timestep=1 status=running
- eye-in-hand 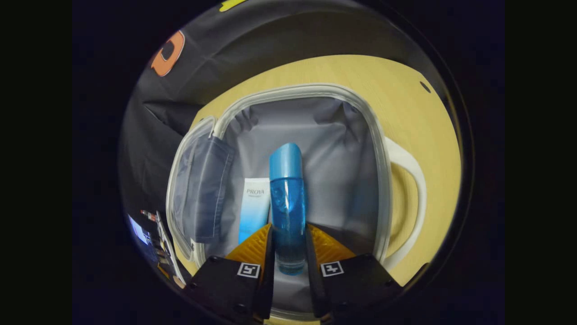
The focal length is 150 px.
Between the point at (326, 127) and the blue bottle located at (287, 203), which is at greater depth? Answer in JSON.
{"value": "point at (326, 127)"}
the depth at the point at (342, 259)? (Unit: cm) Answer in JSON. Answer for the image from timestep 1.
{"value_cm": 7.8}
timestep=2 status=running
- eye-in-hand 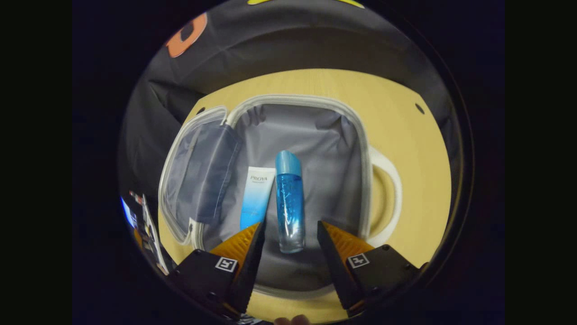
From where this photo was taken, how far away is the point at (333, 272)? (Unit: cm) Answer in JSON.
{"value_cm": 7.8}
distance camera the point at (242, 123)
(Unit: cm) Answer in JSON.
{"value_cm": 23.3}
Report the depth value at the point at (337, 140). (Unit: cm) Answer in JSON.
{"value_cm": 20.3}
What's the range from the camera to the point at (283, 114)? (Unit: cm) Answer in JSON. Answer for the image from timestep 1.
{"value_cm": 18.5}
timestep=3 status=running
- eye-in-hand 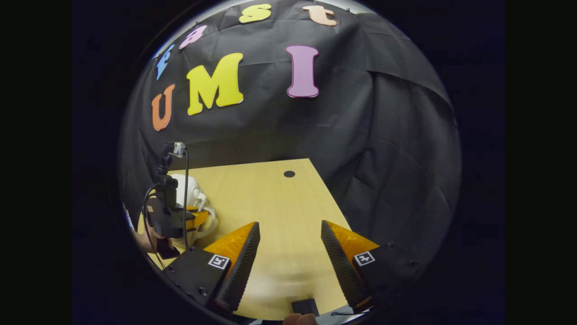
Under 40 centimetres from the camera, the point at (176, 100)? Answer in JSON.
{"value": false}
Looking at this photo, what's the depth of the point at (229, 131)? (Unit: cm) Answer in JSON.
{"value_cm": 73.8}
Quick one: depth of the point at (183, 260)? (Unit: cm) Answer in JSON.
{"value_cm": 6.2}
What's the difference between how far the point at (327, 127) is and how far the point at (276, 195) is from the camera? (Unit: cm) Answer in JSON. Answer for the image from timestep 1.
{"value_cm": 2.9}
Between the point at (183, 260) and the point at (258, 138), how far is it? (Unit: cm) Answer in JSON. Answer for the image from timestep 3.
{"value_cm": 78.8}
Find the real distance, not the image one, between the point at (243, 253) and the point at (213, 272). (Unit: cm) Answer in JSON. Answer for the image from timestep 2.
{"value_cm": 3.5}
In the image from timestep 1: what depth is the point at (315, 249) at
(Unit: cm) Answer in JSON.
{"value_cm": 9.5}
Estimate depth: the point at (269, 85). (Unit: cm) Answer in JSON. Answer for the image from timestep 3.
{"value_cm": 62.3}
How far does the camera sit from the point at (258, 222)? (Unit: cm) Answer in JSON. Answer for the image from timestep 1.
{"value_cm": 15.9}
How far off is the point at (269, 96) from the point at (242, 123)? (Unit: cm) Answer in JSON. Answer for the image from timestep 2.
{"value_cm": 7.0}
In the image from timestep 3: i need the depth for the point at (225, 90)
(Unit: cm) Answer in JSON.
{"value_cm": 60.8}
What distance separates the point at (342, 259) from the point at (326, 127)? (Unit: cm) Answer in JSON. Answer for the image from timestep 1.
{"value_cm": 15.9}
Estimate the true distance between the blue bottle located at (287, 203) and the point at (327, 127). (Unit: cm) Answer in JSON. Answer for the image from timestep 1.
{"value_cm": 11.2}
